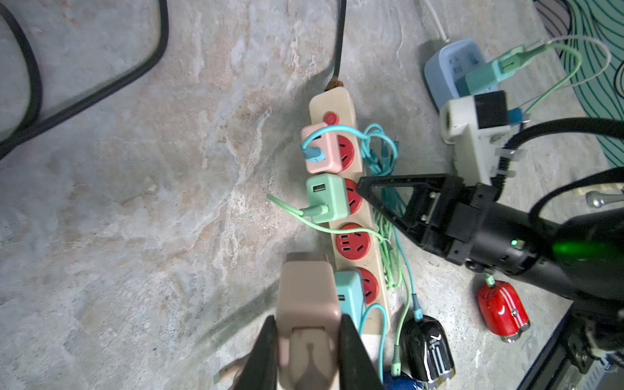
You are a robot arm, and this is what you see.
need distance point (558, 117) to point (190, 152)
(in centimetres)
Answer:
roughly 62.3 centimetres
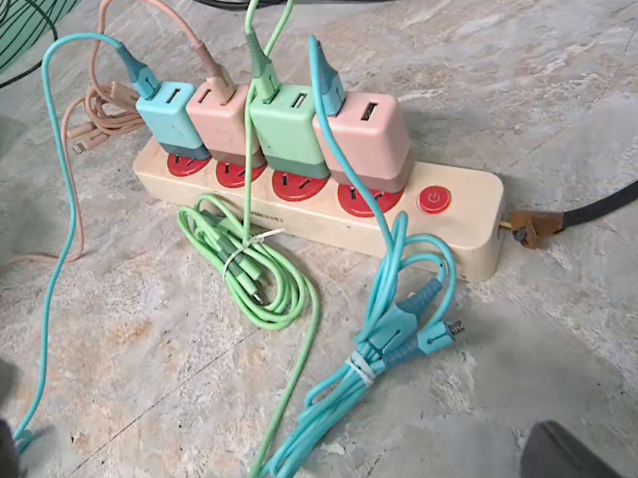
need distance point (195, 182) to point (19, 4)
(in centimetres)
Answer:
roughly 51.1 centimetres
